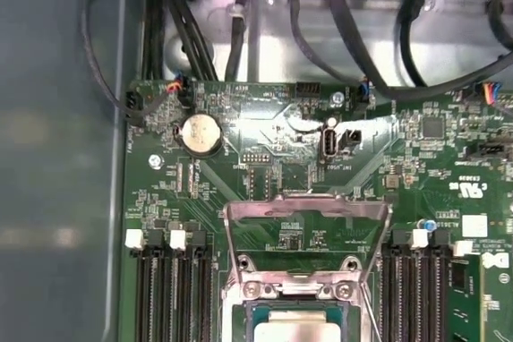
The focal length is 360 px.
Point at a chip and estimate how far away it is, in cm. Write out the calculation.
Pixel: (432, 124)
Opposite edges: (422, 127), (444, 127)
Size in the image = 444 - 422 = 22 px
True size ~ 1.2 cm
Distance = focal length * true size / size in the image = 360 * 1.2 / 22 = 19.6 cm
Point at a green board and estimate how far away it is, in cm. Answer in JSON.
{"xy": [448, 161], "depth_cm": 19.1}
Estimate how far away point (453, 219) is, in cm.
19.0
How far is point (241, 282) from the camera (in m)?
0.18
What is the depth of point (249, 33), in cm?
20.6
